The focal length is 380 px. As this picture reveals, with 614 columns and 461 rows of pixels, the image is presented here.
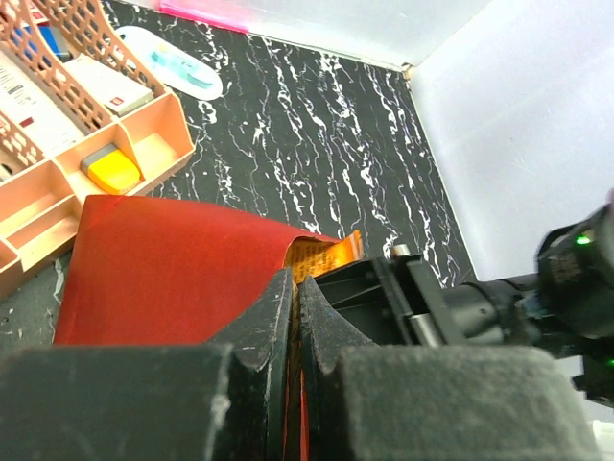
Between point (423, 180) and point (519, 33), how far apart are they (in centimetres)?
34.7

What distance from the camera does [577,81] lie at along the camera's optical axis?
678 millimetres

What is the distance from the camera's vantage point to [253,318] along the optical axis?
0.094m

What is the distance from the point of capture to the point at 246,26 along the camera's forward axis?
0.681m

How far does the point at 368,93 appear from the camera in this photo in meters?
0.820

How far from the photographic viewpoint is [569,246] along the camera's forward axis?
190 millimetres

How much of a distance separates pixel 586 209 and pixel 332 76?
542 mm

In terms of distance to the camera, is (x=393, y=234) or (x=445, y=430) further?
(x=393, y=234)

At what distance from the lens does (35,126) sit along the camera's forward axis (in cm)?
42.2

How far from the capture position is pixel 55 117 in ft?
1.424

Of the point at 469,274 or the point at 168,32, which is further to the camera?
the point at 469,274

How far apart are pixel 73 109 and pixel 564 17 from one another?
0.843m

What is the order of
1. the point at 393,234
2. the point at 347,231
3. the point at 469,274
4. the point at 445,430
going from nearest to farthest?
the point at 445,430, the point at 347,231, the point at 393,234, the point at 469,274

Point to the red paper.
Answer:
(162, 264)

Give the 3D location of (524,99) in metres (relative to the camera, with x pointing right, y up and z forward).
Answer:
(0.453, 0.270, 0.751)

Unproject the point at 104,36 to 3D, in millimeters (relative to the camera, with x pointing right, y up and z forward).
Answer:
(-238, 239, 451)

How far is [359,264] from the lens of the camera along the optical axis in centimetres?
24.4

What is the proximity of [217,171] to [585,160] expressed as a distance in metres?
0.651
